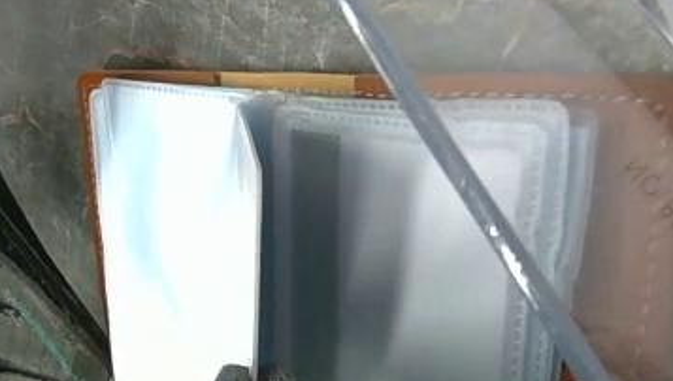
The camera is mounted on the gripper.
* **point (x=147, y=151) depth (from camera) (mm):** 177
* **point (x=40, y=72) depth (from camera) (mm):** 251
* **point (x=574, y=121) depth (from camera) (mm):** 118
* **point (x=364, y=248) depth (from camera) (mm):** 144
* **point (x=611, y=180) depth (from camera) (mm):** 117
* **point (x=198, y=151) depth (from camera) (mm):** 166
